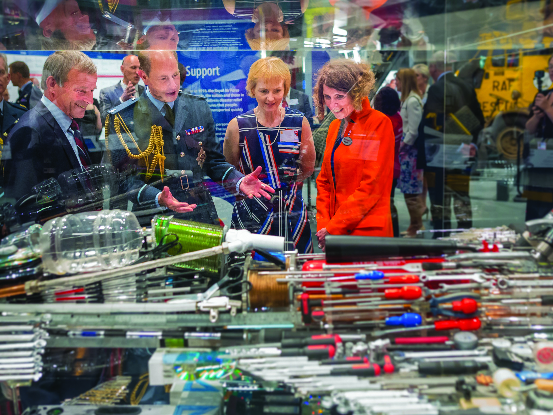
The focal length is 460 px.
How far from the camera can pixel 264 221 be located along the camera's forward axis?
2228mm

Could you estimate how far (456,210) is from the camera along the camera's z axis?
261 cm

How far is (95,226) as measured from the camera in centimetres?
157

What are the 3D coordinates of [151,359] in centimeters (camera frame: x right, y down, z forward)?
(-33, 40, 125)

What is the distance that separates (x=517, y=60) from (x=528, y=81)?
12 cm

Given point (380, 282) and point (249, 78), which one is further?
point (249, 78)

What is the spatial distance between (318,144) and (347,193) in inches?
10.7

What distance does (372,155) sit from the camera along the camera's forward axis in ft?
7.00

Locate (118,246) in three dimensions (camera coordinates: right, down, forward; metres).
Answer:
(-0.52, 0.13, 1.53)

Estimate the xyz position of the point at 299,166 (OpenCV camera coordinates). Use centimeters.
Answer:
(11, -20, 218)

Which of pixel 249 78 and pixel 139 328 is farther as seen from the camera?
pixel 249 78

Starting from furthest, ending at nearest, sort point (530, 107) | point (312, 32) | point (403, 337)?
point (530, 107) → point (312, 32) → point (403, 337)

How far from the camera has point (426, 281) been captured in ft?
4.46

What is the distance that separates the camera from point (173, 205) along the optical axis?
7.10ft

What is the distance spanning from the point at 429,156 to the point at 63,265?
193 centimetres

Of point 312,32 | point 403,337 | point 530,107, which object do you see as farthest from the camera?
point 530,107

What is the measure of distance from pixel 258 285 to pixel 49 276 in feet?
2.06

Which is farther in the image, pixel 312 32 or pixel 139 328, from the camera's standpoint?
pixel 312 32

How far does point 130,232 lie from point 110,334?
0.38 meters

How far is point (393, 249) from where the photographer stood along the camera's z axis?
4.70ft

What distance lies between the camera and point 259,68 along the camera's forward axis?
6.77ft

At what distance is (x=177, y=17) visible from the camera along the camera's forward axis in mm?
1993

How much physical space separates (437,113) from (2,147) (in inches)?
86.0
